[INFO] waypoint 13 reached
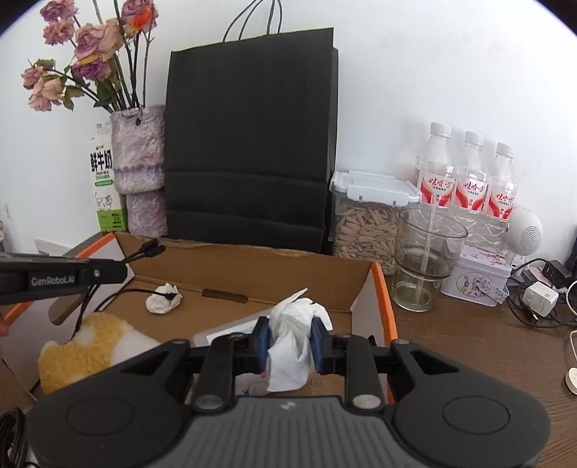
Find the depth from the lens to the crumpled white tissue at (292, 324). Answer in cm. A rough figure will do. About 12 cm.
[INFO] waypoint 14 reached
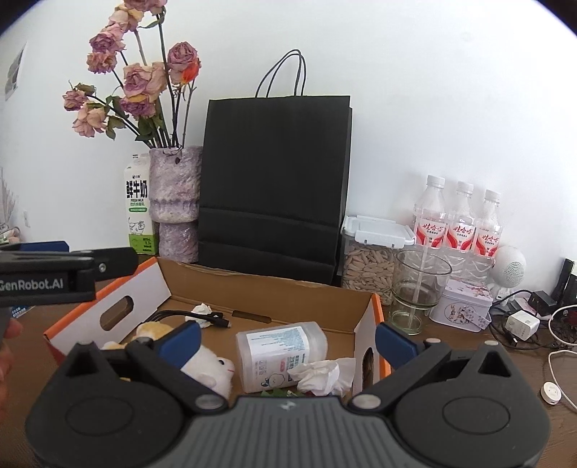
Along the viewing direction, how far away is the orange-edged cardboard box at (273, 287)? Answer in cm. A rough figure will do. About 35 cm.
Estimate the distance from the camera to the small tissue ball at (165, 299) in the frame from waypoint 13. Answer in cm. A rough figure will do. About 28 cm.
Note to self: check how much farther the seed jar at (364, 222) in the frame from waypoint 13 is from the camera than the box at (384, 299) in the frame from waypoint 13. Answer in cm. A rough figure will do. About 13 cm.
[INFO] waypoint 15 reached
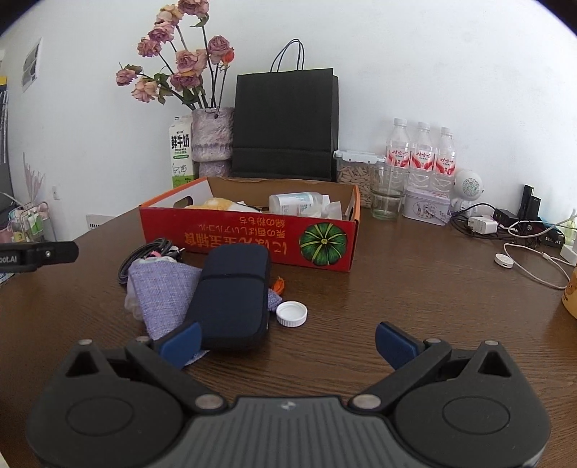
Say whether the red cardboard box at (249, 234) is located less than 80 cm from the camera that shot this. Yep.
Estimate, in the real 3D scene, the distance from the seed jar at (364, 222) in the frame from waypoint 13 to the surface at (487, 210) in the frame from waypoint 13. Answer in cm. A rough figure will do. About 22 cm.
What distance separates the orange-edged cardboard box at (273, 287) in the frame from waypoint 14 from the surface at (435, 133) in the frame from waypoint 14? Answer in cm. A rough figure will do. About 40 cm.
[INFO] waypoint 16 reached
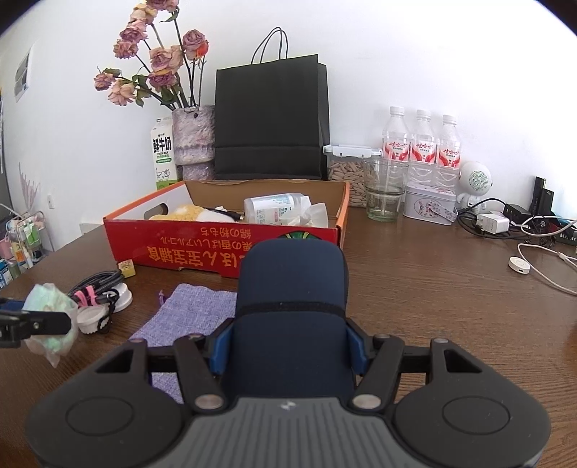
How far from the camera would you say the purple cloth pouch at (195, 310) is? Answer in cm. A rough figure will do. About 23 cm.
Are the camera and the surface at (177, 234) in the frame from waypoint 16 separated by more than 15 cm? Yep.
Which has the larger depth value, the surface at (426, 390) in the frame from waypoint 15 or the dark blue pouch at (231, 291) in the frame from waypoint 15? The dark blue pouch at (231, 291) in the frame from waypoint 15.
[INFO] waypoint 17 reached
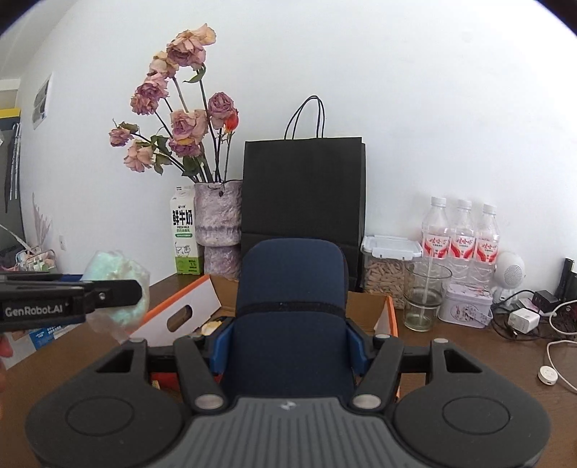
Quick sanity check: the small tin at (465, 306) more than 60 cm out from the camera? Nope.
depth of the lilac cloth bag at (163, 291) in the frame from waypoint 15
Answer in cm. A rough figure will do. About 21 cm.
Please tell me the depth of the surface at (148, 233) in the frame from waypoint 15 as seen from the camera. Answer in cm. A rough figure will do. About 39 cm.
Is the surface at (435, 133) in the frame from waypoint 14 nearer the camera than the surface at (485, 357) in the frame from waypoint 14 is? Nope.
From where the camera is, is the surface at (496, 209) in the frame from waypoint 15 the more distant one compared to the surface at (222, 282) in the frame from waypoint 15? Yep.
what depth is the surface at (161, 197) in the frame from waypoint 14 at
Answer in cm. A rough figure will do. About 46 cm.
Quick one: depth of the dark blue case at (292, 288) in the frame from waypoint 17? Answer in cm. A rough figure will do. About 13 cm.
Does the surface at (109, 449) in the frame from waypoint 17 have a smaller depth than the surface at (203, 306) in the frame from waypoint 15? Yep.
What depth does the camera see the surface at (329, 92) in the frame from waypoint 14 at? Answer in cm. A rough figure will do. About 43 cm.
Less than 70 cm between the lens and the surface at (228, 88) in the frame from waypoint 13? Yep.
